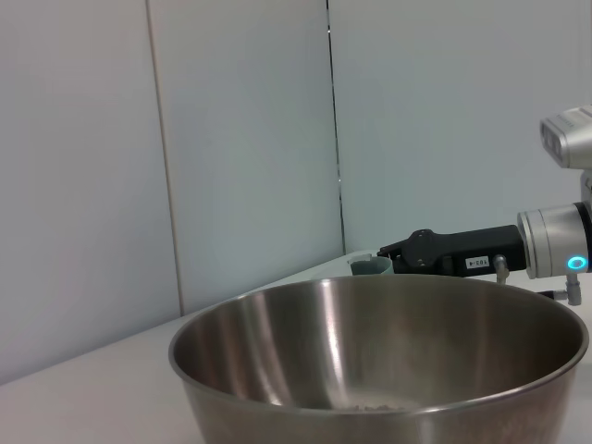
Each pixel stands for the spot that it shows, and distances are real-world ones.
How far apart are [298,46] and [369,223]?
320 millimetres

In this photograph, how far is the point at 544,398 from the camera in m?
0.23

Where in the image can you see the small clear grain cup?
[370, 266]

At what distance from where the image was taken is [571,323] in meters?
0.28

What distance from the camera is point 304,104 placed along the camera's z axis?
0.90 m

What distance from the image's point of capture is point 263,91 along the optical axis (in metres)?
0.81

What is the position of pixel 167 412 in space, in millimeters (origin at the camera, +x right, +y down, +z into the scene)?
(-91, 141, 424)

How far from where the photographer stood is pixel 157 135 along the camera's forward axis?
64.9 centimetres

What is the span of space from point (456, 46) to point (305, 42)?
22.9 centimetres

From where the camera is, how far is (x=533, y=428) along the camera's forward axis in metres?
0.23

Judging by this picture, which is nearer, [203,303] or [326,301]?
[326,301]

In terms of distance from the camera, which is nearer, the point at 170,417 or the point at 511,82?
the point at 170,417

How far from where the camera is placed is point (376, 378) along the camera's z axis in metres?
0.38

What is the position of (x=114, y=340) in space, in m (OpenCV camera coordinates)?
(-0.188, 0.125, 0.607)

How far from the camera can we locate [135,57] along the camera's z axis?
2.041 ft

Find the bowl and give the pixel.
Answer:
[370, 362]

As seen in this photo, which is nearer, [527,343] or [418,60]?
[527,343]

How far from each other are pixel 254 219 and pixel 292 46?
0.916ft

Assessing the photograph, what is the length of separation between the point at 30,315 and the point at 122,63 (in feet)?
0.91
